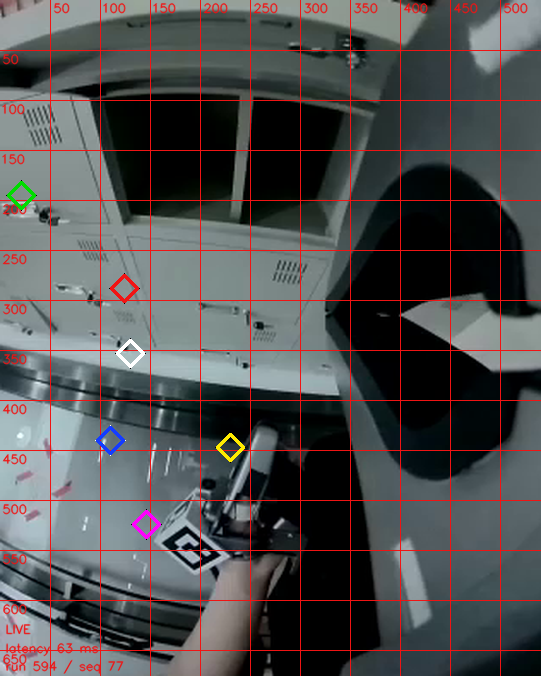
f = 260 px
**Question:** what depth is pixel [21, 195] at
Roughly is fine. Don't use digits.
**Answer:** thirty-one centimetres

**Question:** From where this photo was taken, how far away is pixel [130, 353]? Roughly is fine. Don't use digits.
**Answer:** ninety-two centimetres

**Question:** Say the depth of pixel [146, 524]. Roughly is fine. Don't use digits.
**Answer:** eighty-seven centimetres

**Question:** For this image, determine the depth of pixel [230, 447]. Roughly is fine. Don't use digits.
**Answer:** one hundred six centimetres

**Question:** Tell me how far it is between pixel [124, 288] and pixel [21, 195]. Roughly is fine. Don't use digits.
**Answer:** thirty-four centimetres

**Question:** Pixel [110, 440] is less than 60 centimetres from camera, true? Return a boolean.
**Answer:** false

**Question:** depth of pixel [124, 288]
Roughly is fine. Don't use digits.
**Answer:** fifty-nine centimetres

